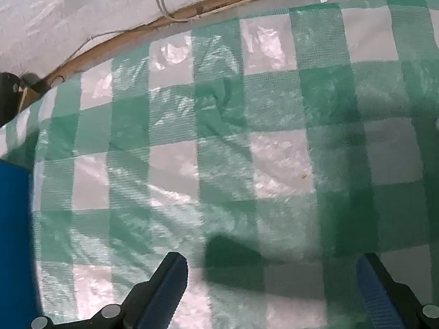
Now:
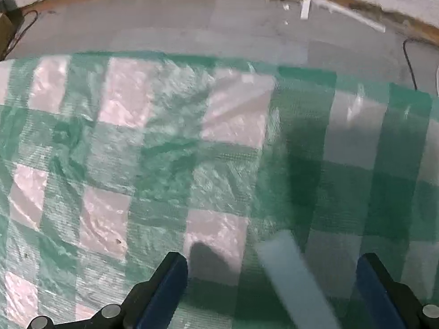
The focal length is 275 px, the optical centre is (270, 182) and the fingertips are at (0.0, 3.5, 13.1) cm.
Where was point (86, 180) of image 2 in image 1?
[250, 129]
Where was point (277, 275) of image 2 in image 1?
out of view
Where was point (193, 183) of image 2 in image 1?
[358, 100]
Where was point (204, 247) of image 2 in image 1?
[386, 151]
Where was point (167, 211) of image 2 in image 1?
[345, 130]
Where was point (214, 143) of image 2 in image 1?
[360, 63]
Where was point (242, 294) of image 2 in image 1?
[428, 184]
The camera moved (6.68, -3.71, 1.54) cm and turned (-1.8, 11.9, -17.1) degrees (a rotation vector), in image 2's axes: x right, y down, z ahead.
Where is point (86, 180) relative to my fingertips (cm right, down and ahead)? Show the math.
In image 1: (250, 129)
Lens distortion: too large to triangulate
Depth by eye ≈ 12.1 cm
Right of the camera ≈ -9.7 cm
Down from the camera ≈ -0.1 cm
From the fingertips = (right, down, depth) - fingertips = (-9.7, -0.1, 12.1) - (0.0, 3.5, 13.1) = (-9.7, -3.6, -1.0) cm
Between the fingers? no
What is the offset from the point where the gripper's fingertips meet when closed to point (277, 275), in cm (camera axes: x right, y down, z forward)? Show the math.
In image 1: out of view, so can't triangulate
Depth by eye ≈ 13.0 cm
Right of the camera ≈ 0.4 cm
Down from the camera ≈ 4.6 cm
From the fingertips = (right, down, depth) - fingertips = (0.4, 4.6, 13.0) - (0.0, 3.5, 13.1) = (0.4, 1.1, -0.1) cm
Between the fingers? maybe
